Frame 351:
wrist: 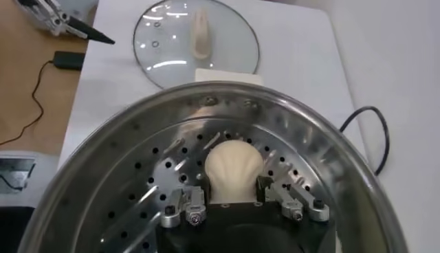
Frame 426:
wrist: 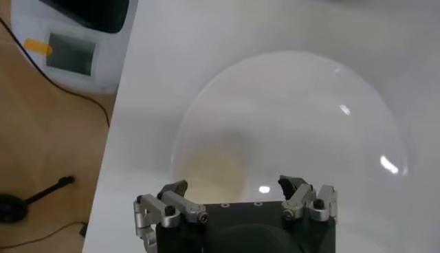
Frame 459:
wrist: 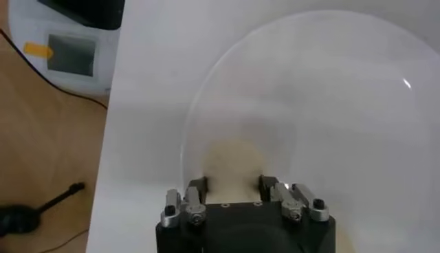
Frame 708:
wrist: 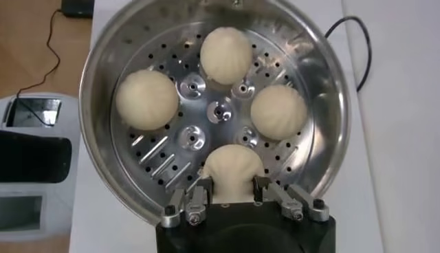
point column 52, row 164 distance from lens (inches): 32.0
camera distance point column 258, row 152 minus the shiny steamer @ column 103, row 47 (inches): 2.6
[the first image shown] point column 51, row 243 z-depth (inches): 6.5
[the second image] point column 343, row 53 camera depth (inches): 13.0
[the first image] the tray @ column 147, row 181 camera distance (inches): 9.5
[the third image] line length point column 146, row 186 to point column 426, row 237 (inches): 12.5
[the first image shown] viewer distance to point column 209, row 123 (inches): 10.4
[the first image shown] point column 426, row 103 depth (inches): 15.0
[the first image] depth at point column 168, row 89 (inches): 8.5
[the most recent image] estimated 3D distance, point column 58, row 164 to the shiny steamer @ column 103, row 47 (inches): 30.9
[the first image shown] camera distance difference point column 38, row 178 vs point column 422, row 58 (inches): 15.8
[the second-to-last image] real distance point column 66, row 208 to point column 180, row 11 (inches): 41.5
